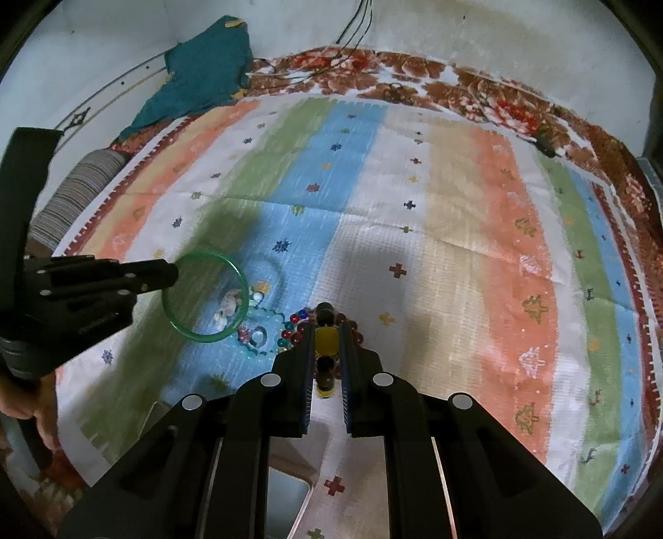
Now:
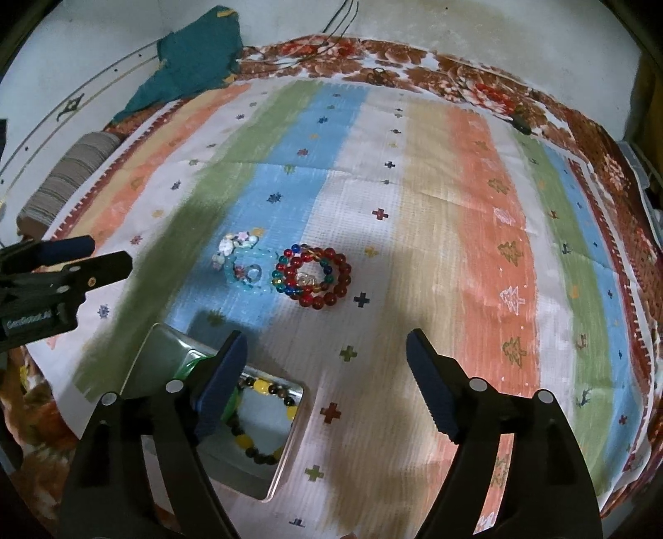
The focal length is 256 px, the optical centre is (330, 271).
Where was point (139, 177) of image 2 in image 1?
[140, 206]
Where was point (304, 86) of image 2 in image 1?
[316, 105]
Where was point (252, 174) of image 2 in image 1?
[257, 214]
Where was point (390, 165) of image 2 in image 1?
[410, 205]
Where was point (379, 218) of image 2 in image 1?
[397, 275]
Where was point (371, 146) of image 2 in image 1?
[389, 181]
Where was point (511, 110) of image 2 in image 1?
[533, 130]
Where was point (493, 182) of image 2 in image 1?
[520, 222]
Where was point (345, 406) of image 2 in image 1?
[349, 481]
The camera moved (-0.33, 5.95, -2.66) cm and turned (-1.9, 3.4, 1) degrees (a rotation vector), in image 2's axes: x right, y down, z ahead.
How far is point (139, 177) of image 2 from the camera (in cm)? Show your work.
In image 1: (140, 206)
Lens distortion: too large to triangulate
Depth ≈ 38.1 cm
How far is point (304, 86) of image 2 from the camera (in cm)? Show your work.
In image 1: (316, 105)
Lens distortion: too large to triangulate
Depth ≈ 52.9 cm
